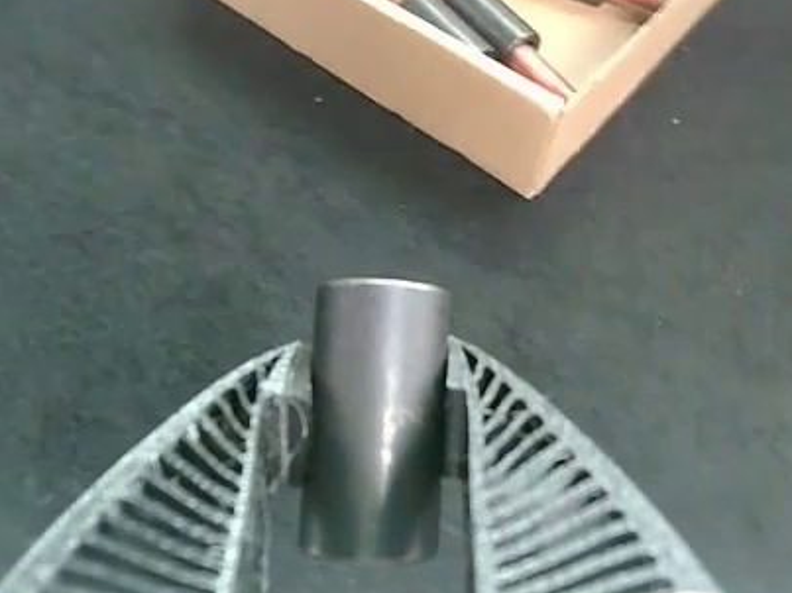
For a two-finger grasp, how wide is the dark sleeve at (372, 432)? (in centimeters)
1.9
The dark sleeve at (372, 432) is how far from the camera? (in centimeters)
12.1
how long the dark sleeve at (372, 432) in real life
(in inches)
1.5
